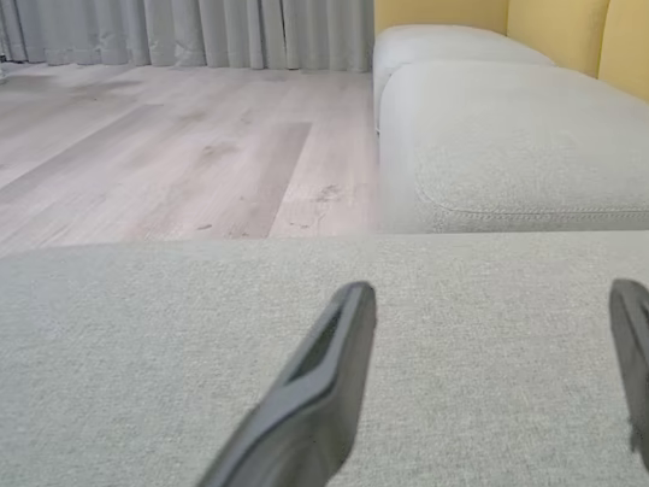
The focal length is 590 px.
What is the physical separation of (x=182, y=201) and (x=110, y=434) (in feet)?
4.62

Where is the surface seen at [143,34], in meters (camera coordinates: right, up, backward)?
(-0.969, 1.162, -3.653)

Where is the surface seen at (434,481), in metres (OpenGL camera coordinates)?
(0.042, -0.094, -0.228)

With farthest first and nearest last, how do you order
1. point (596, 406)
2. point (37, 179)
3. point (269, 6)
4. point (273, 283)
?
point (269, 6) > point (37, 179) > point (273, 283) > point (596, 406)

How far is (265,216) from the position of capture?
1.53 metres

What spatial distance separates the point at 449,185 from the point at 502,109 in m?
0.33

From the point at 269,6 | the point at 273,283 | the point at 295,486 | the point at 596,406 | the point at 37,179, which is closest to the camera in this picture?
the point at 295,486

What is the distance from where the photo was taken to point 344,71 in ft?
11.86

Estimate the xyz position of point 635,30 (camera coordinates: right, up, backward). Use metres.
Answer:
(0.729, 0.519, -1.284)

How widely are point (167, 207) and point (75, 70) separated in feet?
7.33

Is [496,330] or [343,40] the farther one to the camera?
[343,40]

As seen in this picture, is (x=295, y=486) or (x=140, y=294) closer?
(x=295, y=486)

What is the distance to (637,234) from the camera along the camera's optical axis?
1.486 ft

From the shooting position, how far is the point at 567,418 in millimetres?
245

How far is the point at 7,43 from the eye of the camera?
370.8cm

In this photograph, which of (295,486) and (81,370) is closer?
(295,486)

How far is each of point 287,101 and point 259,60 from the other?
986 millimetres

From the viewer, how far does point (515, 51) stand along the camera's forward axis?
1.83 metres

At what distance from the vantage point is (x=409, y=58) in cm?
166.7

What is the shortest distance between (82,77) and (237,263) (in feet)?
10.46

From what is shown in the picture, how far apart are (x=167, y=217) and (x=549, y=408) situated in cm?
139.5

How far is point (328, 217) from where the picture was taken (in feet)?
5.00

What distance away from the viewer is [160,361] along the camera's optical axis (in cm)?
32.7
